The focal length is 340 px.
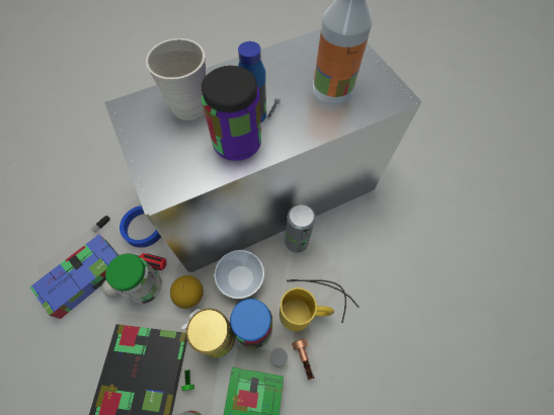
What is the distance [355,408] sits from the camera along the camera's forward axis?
23.84 inches

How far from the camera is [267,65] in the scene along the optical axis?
61.0 cm

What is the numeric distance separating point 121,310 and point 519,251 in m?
0.858

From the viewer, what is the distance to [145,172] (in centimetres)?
50.1

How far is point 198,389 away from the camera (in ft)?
2.011

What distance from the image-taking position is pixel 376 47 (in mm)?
1053

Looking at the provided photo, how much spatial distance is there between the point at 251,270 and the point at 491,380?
496 mm

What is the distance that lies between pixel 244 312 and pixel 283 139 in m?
0.292

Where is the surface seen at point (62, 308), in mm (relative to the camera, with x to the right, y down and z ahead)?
(-425, 199, 645)

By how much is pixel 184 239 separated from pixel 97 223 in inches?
12.05

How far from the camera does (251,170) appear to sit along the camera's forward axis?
50.6 cm

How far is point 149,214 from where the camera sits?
18.47 inches

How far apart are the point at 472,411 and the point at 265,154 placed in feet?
1.921

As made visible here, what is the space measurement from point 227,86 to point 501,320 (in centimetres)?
68.5

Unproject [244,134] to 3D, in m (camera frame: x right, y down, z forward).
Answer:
(-0.045, -0.100, 0.459)

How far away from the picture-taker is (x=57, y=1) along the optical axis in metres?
1.145

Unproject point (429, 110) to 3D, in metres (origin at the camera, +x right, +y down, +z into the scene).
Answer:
(0.412, -0.262, 0.937)

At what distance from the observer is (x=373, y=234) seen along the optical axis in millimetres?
765
